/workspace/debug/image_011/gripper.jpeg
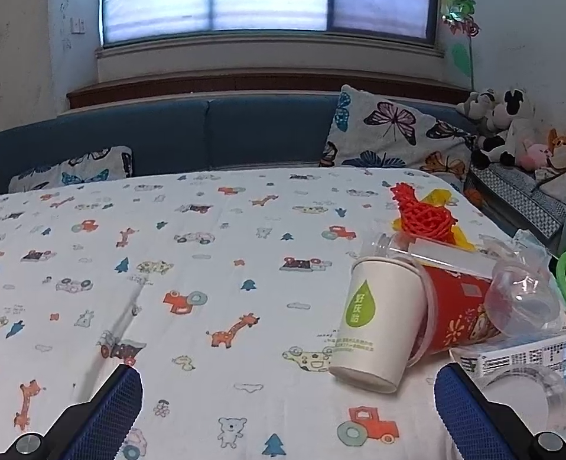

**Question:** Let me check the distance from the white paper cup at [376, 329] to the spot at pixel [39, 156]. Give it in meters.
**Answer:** 1.59

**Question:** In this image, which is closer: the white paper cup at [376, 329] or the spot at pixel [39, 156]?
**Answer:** white paper cup at [376, 329]

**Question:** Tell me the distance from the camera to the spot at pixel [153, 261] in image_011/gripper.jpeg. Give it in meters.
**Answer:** 0.42

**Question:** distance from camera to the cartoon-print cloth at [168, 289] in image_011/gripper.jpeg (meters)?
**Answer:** 0.37

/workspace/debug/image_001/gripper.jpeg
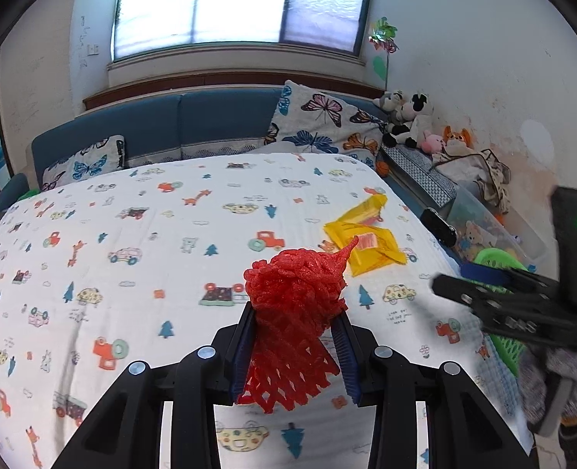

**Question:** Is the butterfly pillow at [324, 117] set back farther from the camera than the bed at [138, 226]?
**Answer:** Yes.

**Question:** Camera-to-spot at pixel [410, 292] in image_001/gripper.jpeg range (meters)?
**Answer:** 0.26

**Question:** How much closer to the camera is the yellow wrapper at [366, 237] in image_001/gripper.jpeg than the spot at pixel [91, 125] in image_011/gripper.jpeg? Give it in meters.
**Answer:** 1.02

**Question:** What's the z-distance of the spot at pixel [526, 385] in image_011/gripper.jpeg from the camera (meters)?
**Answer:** 0.18

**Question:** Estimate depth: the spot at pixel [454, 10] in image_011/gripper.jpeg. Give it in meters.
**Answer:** 1.29

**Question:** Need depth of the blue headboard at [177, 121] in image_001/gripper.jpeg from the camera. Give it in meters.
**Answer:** 0.98

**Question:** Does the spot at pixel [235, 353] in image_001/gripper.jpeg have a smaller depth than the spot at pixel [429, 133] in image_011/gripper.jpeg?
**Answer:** Yes.

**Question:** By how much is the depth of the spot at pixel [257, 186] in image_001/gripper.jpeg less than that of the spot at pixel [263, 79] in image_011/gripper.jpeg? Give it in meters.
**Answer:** 1.19

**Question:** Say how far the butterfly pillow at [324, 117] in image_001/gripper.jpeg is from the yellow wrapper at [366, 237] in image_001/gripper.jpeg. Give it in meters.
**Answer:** 0.95

